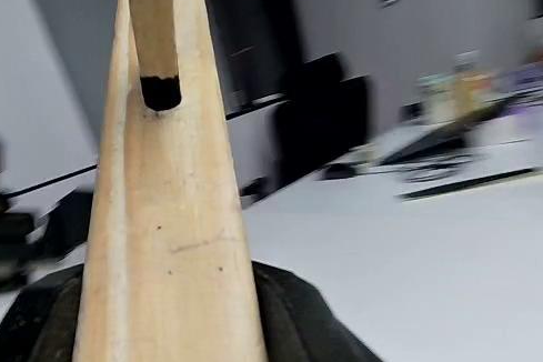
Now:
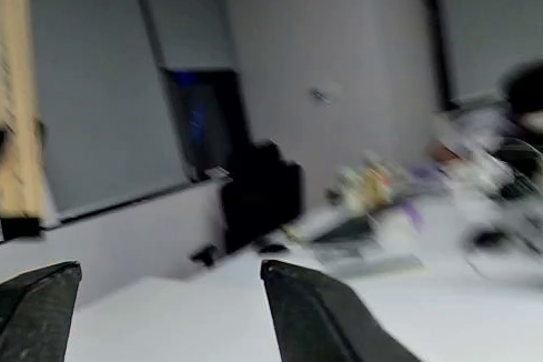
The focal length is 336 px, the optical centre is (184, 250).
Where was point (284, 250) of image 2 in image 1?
[357, 173]
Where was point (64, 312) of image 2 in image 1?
on the gripper
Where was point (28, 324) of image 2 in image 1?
on the gripper
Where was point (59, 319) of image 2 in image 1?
on the gripper
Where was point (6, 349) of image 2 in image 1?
on the gripper
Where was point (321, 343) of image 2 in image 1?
on the gripper
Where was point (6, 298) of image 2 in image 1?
on the gripper
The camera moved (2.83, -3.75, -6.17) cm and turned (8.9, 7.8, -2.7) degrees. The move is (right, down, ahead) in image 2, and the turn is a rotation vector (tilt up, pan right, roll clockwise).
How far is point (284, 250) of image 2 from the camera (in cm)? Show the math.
In image 1: (357, 173)
Lens distortion: small
Corrected for the turn = (357, 173) rotated by (-8.9, -7.8, 2.7) degrees = (302, 236)
Parallax in x = 302 - 284 = 18 px
Pixels from centre = 302 - 184 = 118 px
Depth = (focal length * move right - pixels from centre * move ahead) / parallax = (336 * 2.83 - 118 * (-6.17)) / 18 = (950.88 - (-728.06)) / 18 = 1678.94 / 18 = 93.3 cm
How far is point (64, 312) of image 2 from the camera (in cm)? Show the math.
In image 1: it moves with the camera, so can't triangulate
Estimated depth: about 9.0 cm
